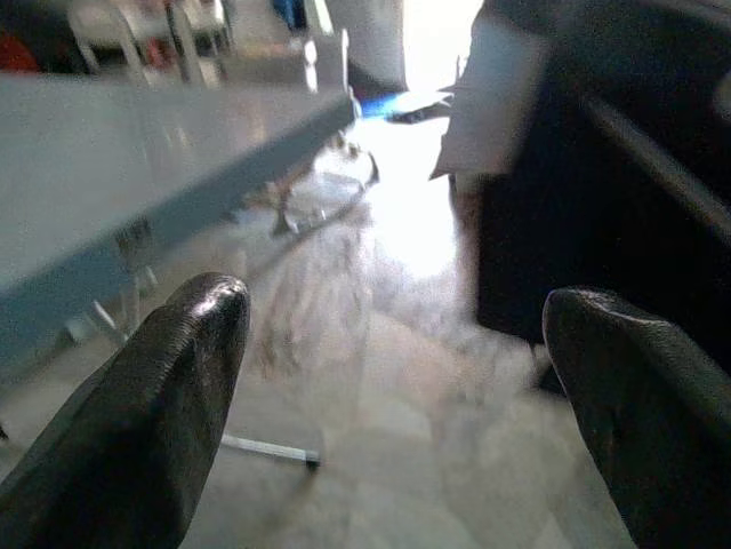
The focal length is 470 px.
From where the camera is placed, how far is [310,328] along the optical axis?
4.109 feet

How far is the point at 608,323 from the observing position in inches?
3.09

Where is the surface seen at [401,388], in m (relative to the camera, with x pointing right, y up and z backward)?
(0.075, -0.272, -1.077)

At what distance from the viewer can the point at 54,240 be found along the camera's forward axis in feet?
1.017

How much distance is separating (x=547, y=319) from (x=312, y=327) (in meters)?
1.179

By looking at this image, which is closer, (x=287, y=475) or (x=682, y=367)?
(x=682, y=367)

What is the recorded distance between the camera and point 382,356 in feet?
3.815

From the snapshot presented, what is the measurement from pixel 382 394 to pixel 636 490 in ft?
3.353

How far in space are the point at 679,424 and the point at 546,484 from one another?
951 mm

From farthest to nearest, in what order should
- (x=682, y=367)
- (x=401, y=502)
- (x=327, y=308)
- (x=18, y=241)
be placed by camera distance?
(x=327, y=308), (x=401, y=502), (x=18, y=241), (x=682, y=367)

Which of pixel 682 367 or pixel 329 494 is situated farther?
pixel 329 494

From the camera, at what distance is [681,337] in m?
0.070

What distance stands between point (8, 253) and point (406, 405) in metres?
0.865

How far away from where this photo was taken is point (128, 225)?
35.6cm

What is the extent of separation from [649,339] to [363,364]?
109.4 cm

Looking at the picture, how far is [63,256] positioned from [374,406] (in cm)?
81.3

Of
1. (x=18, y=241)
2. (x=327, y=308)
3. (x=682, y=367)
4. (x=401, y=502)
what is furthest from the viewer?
(x=327, y=308)

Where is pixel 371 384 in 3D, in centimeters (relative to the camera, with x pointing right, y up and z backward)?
(0.7, -26.6, -108.5)

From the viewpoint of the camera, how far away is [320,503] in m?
0.860

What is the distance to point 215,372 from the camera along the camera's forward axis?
79 millimetres

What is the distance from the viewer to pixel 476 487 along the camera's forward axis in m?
0.876

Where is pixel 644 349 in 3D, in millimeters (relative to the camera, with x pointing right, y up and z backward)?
(42, -12, -70)

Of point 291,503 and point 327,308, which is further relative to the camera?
point 327,308
